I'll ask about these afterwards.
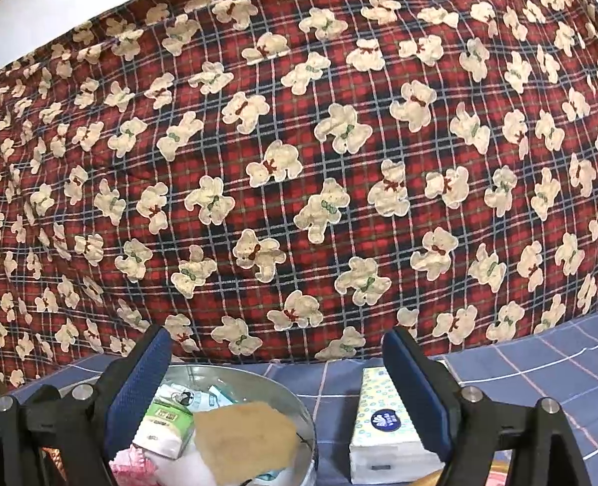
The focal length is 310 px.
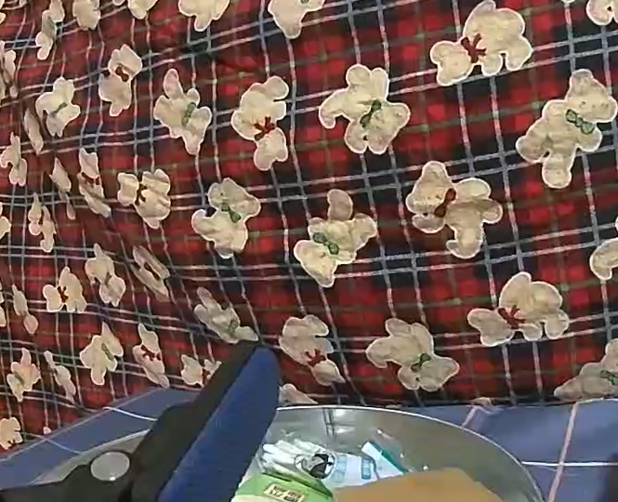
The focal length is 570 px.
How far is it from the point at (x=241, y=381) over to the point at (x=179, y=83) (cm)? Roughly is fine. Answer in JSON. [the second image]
{"result_cm": 47}
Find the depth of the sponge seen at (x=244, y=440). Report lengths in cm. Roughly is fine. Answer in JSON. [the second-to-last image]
{"result_cm": 18}
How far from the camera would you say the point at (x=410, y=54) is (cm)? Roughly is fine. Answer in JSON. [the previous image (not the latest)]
{"result_cm": 37}
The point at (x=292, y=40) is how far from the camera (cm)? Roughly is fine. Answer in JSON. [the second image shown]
{"result_cm": 46}
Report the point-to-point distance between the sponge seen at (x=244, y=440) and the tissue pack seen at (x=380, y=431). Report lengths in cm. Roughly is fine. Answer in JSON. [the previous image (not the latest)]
{"result_cm": 10}
